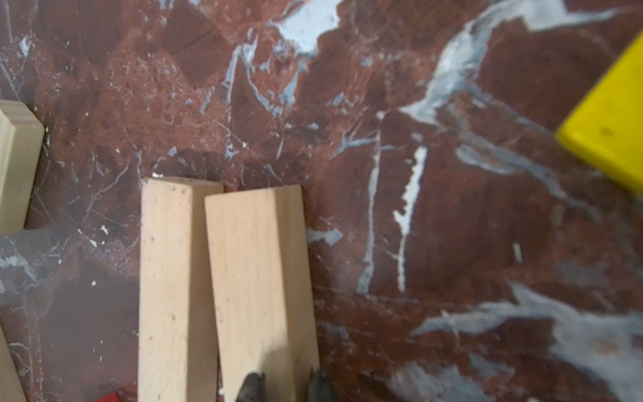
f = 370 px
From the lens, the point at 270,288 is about 9 centimetres away.
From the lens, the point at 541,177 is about 8 centimetres away.
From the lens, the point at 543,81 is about 8 centimetres away.
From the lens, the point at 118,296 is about 15 centimetres away.
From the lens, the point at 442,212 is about 9 centimetres away.
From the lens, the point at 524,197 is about 8 centimetres away.
